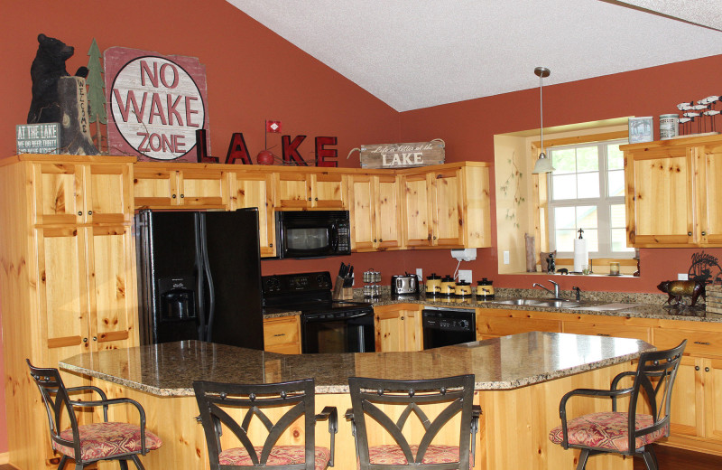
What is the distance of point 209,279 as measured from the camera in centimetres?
506

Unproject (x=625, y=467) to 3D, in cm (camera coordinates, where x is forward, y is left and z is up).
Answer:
(366, -134, -117)

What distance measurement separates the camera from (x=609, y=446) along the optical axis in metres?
2.95

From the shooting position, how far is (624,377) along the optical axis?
3547 mm

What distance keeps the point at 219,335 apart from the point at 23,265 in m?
1.35

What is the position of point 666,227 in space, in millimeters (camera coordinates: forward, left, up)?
(5082, -2142, 54)

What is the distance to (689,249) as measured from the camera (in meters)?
5.27

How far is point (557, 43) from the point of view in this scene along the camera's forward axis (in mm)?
5465

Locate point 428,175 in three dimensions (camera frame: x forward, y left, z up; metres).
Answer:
(6.53, -0.61, 0.53)

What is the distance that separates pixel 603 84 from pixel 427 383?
403 cm

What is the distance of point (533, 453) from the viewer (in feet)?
10.3

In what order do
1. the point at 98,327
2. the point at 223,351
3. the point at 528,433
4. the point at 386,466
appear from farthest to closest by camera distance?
the point at 98,327, the point at 223,351, the point at 528,433, the point at 386,466

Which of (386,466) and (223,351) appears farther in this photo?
(223,351)

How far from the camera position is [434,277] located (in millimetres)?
6777

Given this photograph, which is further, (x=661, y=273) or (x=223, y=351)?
(x=661, y=273)

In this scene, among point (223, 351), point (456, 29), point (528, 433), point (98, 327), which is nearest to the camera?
point (528, 433)

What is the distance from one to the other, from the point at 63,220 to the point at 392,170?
10.0ft

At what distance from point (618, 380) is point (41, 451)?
3.47 metres

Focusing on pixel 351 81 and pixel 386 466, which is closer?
pixel 386 466

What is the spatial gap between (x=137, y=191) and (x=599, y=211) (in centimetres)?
381

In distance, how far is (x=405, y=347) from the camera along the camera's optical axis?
6.38 metres

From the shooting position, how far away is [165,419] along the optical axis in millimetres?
3252

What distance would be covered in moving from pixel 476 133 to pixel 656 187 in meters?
1.89
